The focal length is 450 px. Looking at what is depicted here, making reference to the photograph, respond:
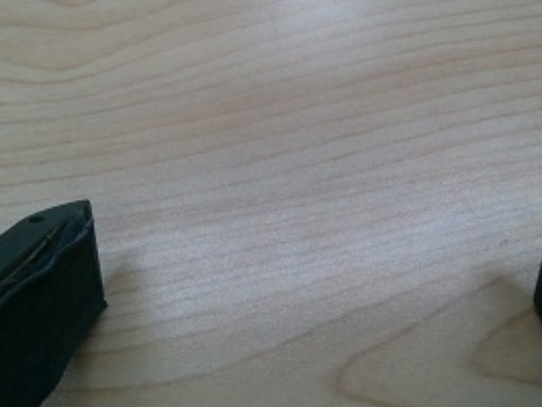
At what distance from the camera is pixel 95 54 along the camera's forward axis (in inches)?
5.00

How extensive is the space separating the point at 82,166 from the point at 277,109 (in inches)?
2.03

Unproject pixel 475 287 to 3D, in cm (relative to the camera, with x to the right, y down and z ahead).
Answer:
(4.5, 1.8, 9.7)

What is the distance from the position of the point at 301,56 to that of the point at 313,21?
0.01 meters

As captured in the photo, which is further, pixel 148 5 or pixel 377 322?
pixel 148 5

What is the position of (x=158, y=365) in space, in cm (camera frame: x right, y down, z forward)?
(-2.3, 3.3, 9.1)

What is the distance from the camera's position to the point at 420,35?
0.13m

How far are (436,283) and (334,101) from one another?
5.4 cm

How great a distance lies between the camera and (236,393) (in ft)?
0.29

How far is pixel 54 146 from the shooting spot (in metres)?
0.11

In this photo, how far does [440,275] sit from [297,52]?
0.236ft

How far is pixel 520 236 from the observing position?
0.10 metres

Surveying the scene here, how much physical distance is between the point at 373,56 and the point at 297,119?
0.101 feet

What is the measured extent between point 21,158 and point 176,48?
2.03 inches

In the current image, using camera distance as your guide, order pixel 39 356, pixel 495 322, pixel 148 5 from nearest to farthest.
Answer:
1. pixel 39 356
2. pixel 495 322
3. pixel 148 5

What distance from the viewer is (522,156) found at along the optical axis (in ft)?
0.36

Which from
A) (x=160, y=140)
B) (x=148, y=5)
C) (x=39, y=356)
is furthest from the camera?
(x=148, y=5)

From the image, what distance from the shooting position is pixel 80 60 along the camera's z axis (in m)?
0.13

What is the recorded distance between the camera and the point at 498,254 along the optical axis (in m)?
0.10

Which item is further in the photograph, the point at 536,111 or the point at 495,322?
the point at 536,111

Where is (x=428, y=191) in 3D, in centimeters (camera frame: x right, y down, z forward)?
(3.8, -0.3, 10.7)

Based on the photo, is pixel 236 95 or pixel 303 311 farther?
pixel 236 95

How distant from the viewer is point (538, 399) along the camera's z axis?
0.09 metres
